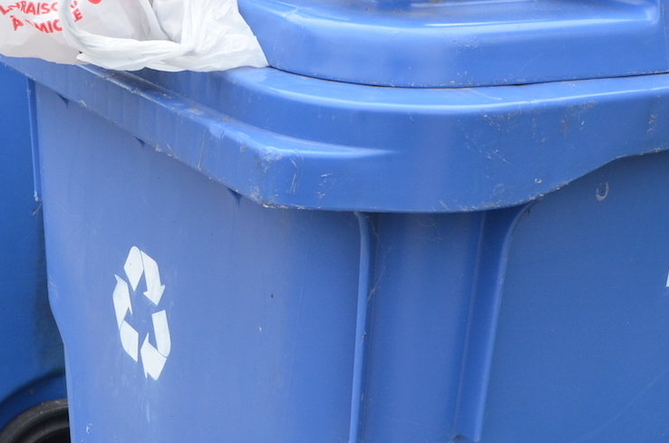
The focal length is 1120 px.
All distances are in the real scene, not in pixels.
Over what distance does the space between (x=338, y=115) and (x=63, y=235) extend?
0.79m

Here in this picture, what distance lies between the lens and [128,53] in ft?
3.87

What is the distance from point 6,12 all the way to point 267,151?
43 cm

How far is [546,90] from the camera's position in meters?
1.16

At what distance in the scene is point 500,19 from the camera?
1.21m

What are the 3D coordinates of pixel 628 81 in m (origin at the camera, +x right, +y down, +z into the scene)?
(0.30, -0.14, 1.21)

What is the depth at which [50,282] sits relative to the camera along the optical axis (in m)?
1.85

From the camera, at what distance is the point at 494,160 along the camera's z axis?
1100 mm

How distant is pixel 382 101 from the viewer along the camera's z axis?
3.60 feet

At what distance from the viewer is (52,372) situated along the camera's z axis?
2.79m

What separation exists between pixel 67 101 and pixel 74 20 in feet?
1.57

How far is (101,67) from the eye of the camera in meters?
1.34

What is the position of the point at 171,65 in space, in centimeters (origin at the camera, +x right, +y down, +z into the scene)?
(-17, -17, 120)

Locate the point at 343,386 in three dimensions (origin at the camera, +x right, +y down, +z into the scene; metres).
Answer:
(0.01, 0.18, 1.20)

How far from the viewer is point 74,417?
1835mm

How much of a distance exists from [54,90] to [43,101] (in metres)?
0.17
